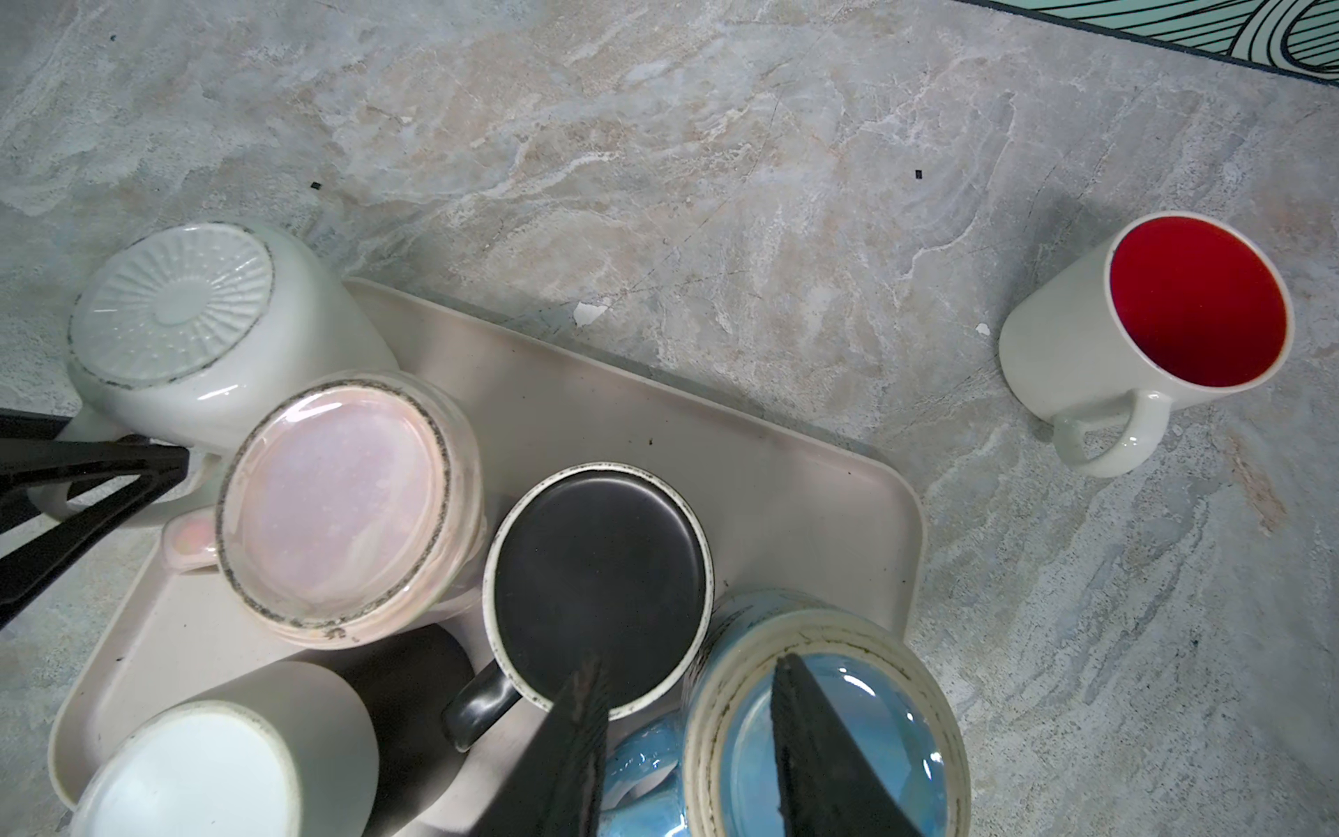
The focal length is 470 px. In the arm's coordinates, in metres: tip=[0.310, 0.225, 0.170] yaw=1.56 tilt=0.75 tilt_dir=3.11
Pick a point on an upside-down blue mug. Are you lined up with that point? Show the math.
Upside-down blue mug: pixel (890, 730)
Where the gripper would land, going straight down: (681, 633)
Error right in the picture ≈ 0.061 m
Error up in the picture ≈ -0.021 m
Picture right, in the arm's axes = (cos(yaw), sin(yaw)) = (cos(1.56), sin(1.56)) = (0.011, 1.000)
Picture up, in the arm's axes = (-sin(yaw), cos(yaw)) = (-1.000, 0.011)
Move = error right * picture right + error up * picture up = 0.061 * (0.011, 1.000) + (-0.021) * (-1.000, 0.011) = (0.022, 0.061) m
Goal = tip + move = (0.310, 0.225) + (0.022, 0.061) = (0.332, 0.286) m
Length of the move = sqrt(0.022^2 + 0.061^2) = 0.065 m
Lined up (within 0.02 m)? 0.065 >= 0.02, so no
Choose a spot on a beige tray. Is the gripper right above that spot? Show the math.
Beige tray: pixel (761, 465)
Where the gripper would land, going straight down: (681, 633)
Error right in the picture ≈ 0.048 m
Error up in the picture ≈ 0.074 m
Picture right, in the arm's axes = (cos(yaw), sin(yaw)) = (cos(1.56), sin(1.56)) = (0.011, 1.000)
Picture up, in the arm's axes = (-sin(yaw), cos(yaw)) = (-1.000, 0.011)
Move = error right * picture right + error up * picture up = 0.048 * (0.011, 1.000) + 0.074 * (-1.000, 0.011) = (-0.073, 0.049) m
Goal = tip + move = (0.310, 0.225) + (-0.073, 0.049) = (0.237, 0.274) m
Length of the move = sqrt((-0.073)^2 + 0.049^2) = 0.088 m
Lined up (within 0.02 m)? 0.088 >= 0.02, so no
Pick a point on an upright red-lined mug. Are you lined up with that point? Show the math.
Upright red-lined mug: pixel (1159, 326)
Where the gripper would land, going straight down: (681, 633)
Error right in the picture ≈ 0.265 m
Error up in the picture ≈ 0.141 m
Picture right, in the arm's axes = (cos(yaw), sin(yaw)) = (cos(1.56), sin(1.56)) = (0.011, 1.000)
Picture up, in the arm's axes = (-sin(yaw), cos(yaw)) = (-1.000, 0.011)
Move = error right * picture right + error up * picture up = 0.265 * (0.011, 1.000) + 0.141 * (-1.000, 0.011) = (-0.138, 0.267) m
Goal = tip + move = (0.310, 0.225) + (-0.138, 0.267) = (0.172, 0.492) m
Length of the move = sqrt((-0.138)^2 + 0.267^2) = 0.301 m
Lined up (within 0.02 m)? 0.301 >= 0.02, so no
